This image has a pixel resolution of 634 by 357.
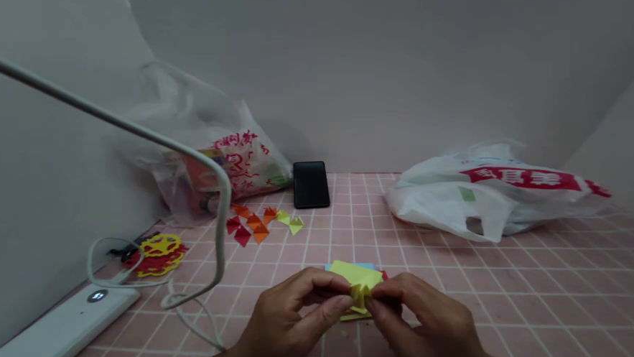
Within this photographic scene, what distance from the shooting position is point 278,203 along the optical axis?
50.2 cm

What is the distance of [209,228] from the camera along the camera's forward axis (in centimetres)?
43.7

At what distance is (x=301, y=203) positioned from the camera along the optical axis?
18.91 inches

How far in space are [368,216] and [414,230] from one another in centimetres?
9.4

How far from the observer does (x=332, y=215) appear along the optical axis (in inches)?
17.65

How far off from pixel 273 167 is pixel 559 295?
53.3cm

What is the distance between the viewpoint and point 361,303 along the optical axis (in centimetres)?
18.0

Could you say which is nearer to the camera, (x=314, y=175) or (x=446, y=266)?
(x=446, y=266)

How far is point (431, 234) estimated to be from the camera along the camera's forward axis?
0.38 metres

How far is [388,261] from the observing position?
32.3cm

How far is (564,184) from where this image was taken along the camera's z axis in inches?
12.12

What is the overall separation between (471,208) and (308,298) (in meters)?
0.29

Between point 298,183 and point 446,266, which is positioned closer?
point 446,266

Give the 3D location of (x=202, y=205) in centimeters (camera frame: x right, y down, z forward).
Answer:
(-22.1, 7.1, 43.8)

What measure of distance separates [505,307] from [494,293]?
0.02 m

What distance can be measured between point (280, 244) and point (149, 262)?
206 millimetres

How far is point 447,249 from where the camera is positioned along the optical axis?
1.118ft

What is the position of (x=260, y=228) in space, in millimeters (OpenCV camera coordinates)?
(-103, 123, 404)

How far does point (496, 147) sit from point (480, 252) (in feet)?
1.18

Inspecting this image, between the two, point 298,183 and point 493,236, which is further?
point 298,183

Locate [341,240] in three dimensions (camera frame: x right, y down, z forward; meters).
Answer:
(0.043, 0.144, 0.375)
